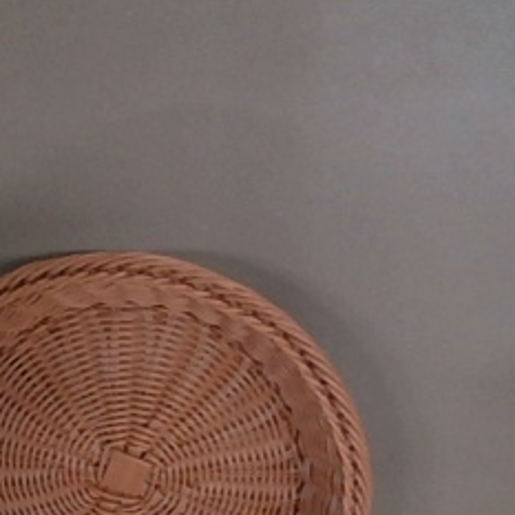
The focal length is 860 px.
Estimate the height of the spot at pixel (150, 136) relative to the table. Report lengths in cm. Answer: 0.0 cm.
